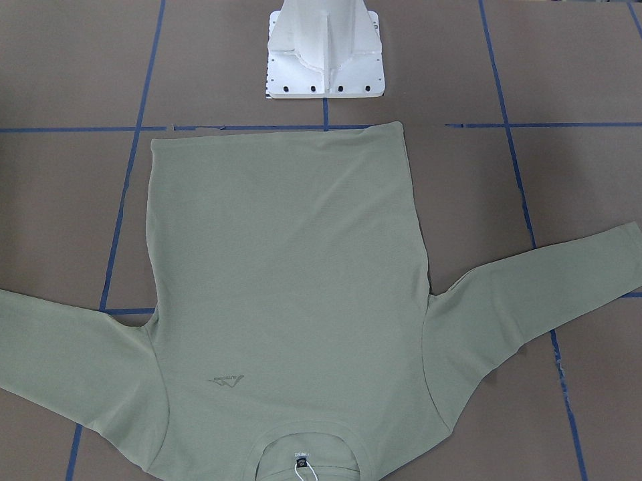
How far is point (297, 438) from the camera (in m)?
0.73
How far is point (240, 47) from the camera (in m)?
1.08
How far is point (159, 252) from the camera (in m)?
0.85
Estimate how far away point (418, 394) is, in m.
0.78
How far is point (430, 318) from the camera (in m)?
0.82
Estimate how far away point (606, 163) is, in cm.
99.6
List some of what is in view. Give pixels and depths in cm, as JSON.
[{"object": "olive green long-sleeve shirt", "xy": [296, 318], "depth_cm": 81.6}]
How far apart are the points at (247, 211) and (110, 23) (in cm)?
62.8
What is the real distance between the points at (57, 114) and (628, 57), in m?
1.32
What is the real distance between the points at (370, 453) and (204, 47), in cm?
94.6
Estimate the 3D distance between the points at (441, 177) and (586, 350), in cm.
42.6
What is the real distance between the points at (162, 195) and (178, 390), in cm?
38.0
